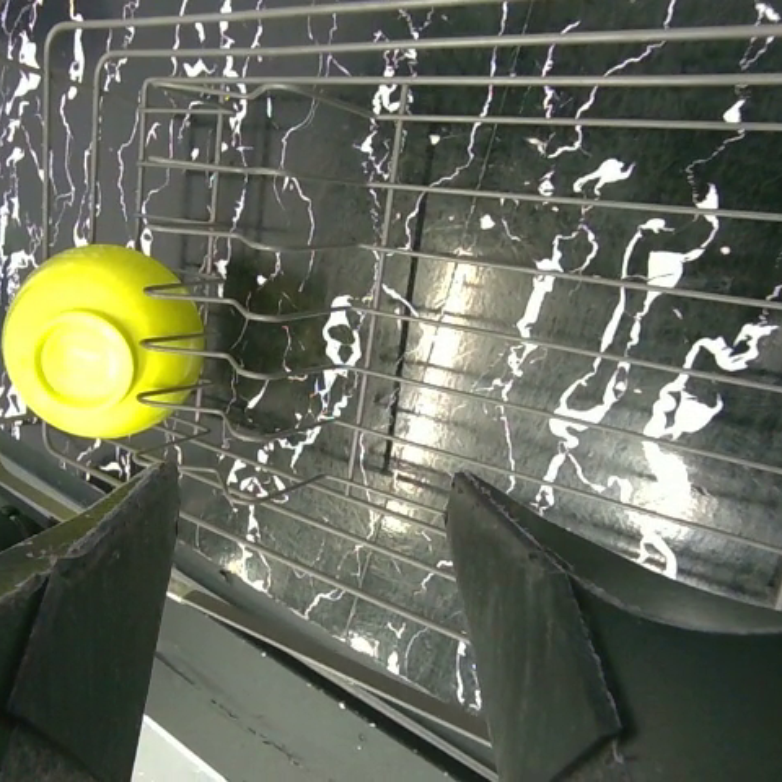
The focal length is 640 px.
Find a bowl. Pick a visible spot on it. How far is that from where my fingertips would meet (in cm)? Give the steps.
Where the fingertips would meet: pixel (306, 481), depth ≈ 14.9 cm
Bowl: pixel (82, 316), depth ≈ 31.8 cm
Ahead = object depth - fingertip depth = 31.8 - 14.9 = 16.9 cm
Right of the fingertips ≈ -11.4 cm
Down from the fingertips ≈ -6.0 cm
Distance = √(ahead² + right² + down²) = √(16.9² + (-11.4)² + (-6.0)²) = 21.3 cm
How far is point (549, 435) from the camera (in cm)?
30.3
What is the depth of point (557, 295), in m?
0.291
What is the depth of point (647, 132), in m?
0.261
